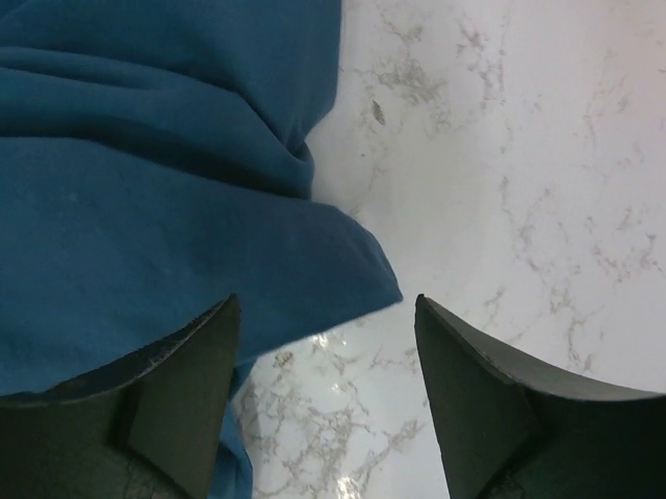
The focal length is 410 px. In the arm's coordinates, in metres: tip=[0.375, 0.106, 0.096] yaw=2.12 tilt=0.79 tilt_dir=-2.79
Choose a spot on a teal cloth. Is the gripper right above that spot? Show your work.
Teal cloth: pixel (156, 207)
Where the gripper would land: (309, 287)
Gap right in the picture ~ -0.064 m
Gap up in the picture ~ 0.038 m
Picture right, in the arm's axes = (cos(yaw), sin(yaw)) = (cos(2.12), sin(2.12)) = (-0.522, 0.853)
Picture up, in the arm's axes = (-sin(yaw), cos(yaw)) = (-0.853, -0.522)
Move = gap right * picture right + gap up * picture up = -0.064 * (-0.522, 0.853) + 0.038 * (-0.853, -0.522) = (0.001, -0.074) m
Target = tip + move = (0.375, 0.106) + (0.001, -0.074) = (0.376, 0.032) m
Length of the move = sqrt(0.001**2 + (-0.074)**2) = 0.074 m
Lined up (within 0.02 m)? 0.074 >= 0.02, so no
